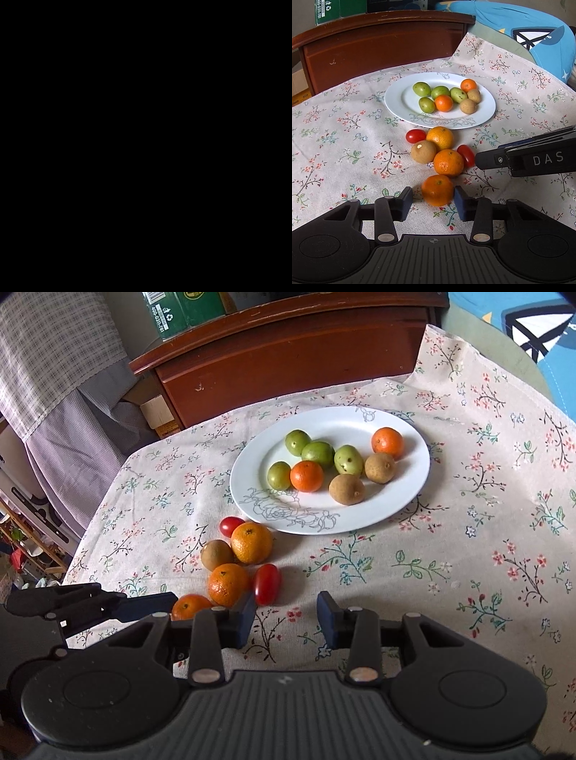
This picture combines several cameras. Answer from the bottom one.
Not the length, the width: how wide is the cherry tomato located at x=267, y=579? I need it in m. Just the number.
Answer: 0.019
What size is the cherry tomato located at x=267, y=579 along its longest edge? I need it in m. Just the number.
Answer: 0.030
